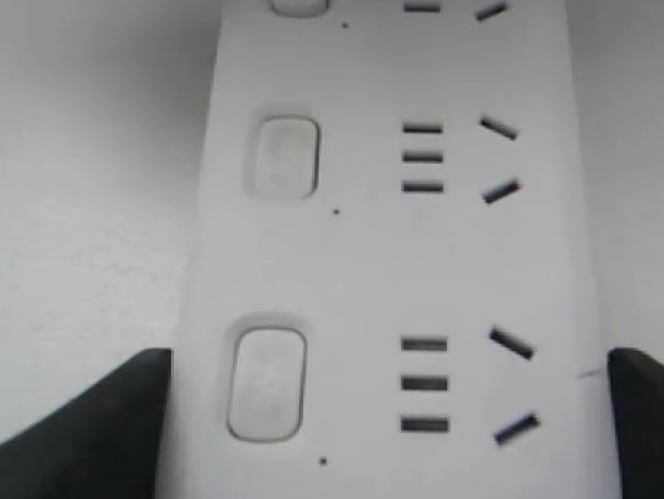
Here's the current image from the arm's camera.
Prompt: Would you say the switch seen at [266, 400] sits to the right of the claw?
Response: no

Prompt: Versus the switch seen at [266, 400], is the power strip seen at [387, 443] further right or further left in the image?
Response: right

